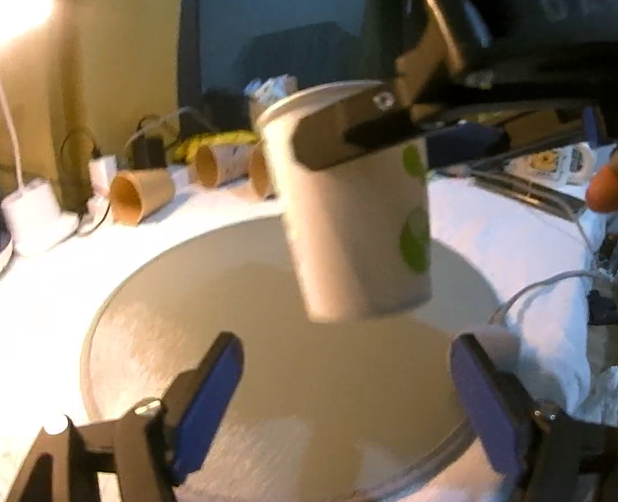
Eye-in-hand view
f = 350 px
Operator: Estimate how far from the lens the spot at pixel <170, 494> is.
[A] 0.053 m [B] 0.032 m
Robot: A
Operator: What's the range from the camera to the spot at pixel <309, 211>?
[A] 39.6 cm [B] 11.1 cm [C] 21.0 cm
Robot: B
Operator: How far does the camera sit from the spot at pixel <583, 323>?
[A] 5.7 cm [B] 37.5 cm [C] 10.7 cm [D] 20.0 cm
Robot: D
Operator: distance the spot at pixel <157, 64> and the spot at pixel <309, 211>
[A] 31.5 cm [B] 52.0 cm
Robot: B
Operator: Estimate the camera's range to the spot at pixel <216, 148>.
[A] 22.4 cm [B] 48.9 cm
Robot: B
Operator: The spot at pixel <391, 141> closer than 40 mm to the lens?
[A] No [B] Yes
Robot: A
